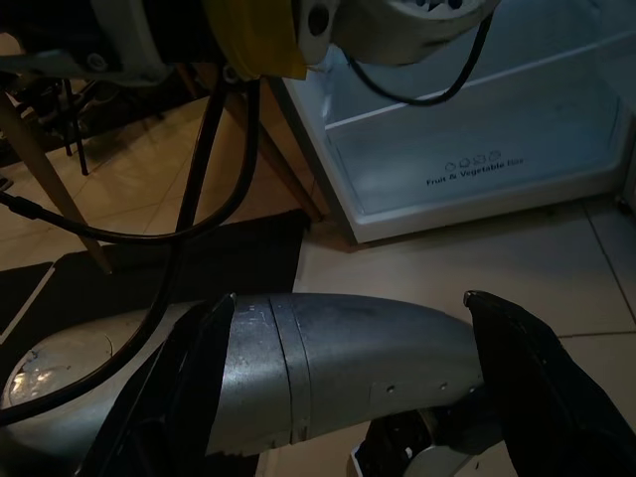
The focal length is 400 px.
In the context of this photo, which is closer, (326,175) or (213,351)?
(213,351)

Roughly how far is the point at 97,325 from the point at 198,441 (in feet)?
0.589

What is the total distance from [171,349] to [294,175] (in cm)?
83.9

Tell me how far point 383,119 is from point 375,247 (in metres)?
0.289

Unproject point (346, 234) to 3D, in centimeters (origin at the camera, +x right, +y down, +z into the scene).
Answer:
(5.8, -0.1, 83.1)

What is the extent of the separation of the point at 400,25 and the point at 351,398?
7.66 inches

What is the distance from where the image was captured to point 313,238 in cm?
89.9

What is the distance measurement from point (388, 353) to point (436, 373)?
4.4 centimetres

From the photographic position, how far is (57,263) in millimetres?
1073

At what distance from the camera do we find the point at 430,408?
30.0cm

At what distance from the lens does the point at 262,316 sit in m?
0.230

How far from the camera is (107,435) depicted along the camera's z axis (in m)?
0.065

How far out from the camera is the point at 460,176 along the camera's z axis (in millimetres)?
707

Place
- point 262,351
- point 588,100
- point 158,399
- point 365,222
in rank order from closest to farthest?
point 158,399 → point 262,351 → point 588,100 → point 365,222

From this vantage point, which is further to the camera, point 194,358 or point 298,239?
point 298,239

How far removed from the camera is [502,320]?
9.0 cm

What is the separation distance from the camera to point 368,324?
0.808 feet

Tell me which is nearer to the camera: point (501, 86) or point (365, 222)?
point (501, 86)

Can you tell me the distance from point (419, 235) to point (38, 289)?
95.4 centimetres

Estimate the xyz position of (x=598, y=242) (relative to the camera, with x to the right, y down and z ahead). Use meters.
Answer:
(0.490, 0.014, 0.700)

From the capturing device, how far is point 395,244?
82.4 centimetres

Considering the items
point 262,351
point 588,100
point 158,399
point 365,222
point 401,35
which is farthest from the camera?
point 365,222

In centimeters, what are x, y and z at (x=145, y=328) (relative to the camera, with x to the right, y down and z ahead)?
(-7.4, 4.0, 17.3)
